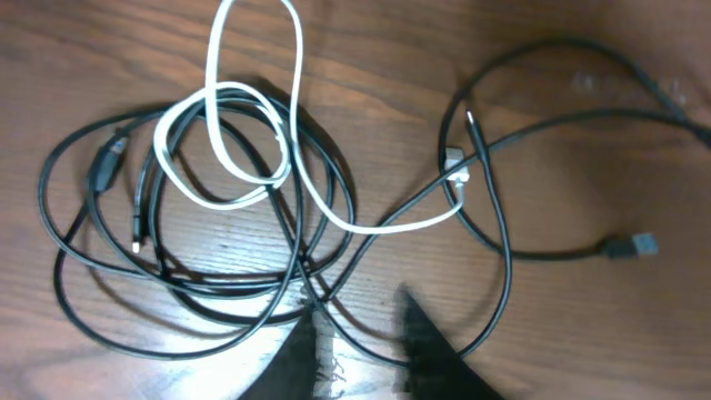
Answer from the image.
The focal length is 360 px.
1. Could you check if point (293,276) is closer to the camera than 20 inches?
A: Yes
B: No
A
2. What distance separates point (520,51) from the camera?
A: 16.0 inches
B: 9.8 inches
B
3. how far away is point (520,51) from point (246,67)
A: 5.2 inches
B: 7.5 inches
B
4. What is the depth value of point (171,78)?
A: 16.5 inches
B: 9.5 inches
B
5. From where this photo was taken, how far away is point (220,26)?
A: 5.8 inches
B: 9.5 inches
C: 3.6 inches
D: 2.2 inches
B
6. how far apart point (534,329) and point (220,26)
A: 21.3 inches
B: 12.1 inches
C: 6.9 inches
B
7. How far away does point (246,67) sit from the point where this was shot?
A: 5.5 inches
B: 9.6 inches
B
